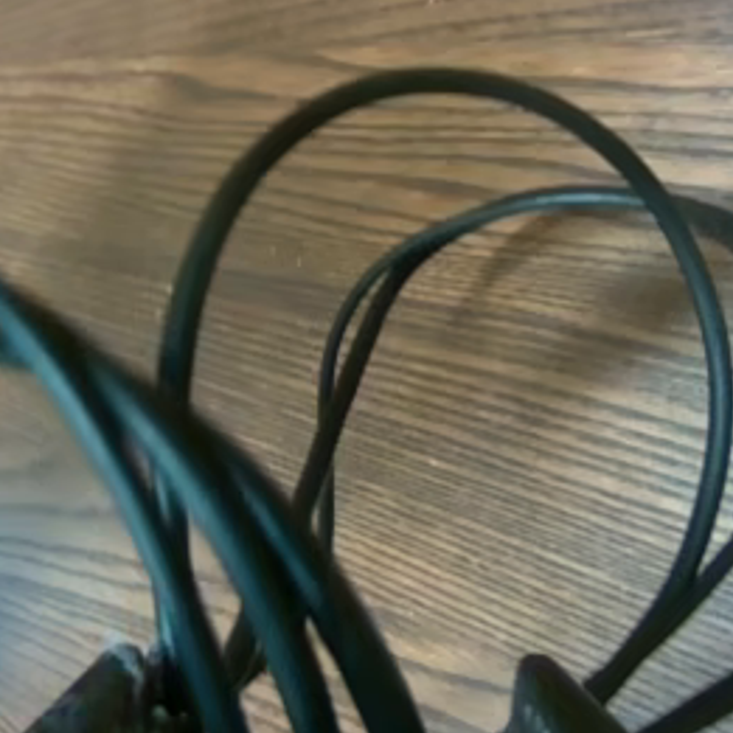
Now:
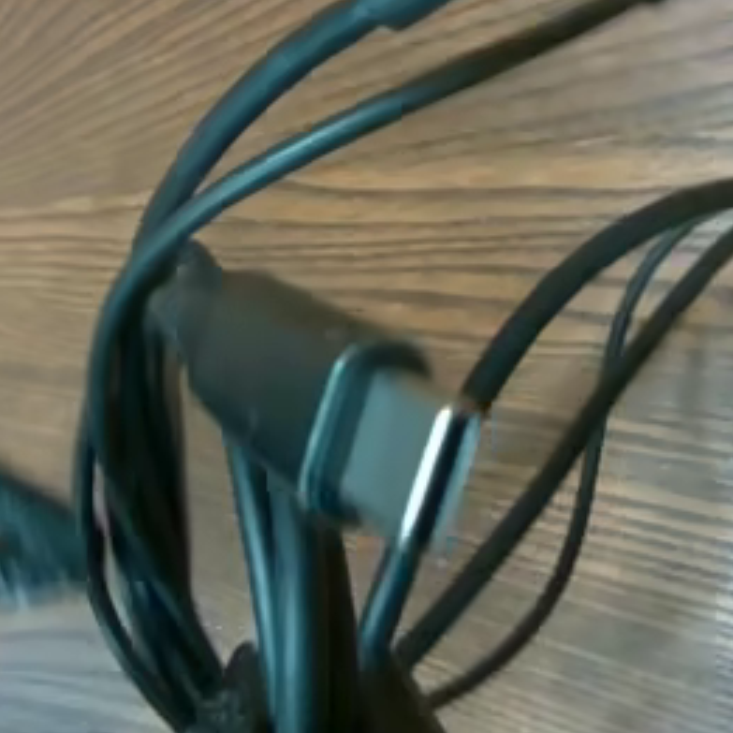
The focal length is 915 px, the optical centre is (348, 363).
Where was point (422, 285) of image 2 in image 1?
[445, 174]
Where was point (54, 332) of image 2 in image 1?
[47, 199]
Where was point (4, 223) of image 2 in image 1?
[2, 80]
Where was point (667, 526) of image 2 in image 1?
[675, 441]
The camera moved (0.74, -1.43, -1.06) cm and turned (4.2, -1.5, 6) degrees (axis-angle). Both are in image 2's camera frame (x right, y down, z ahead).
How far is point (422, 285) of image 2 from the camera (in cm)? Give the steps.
In image 1: (445, 174)
Lens distortion: small
Without the rotation = (445, 174) rotated by (-4.2, 1.5, -6) degrees = (451, 232)
Disparity in y = 232 - 285 = -53 px
Pixels from centre = 232 - 363 = -131 px
Depth = (focal length × move down - pixels from centre × move ahead) / disparity = (915 × (-1.43) - (-131) × (-1.06)) / (-53) = (-1308.45 - 138.86) / (-53) = -1447.31 / (-53) = 27.3 cm
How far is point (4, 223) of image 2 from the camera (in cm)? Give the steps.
In image 1: (2, 80)
Lens distortion: small
Without the rotation = (2, 80) rotated by (-4.2, 1.5, -6) degrees = (12, 189)
Disparity in y = 189 - 223 = -34 px
Pixels from centre = 189 - 363 = -174 px
Depth = (focal length × move down - pixels from centre × move ahead) / disparity = (915 × (-1.43) - (-174) × (-1.06)) / (-34) = (-1308.45 - 184.44) / (-34) = -1492.89 / (-34) = 43.9 cm
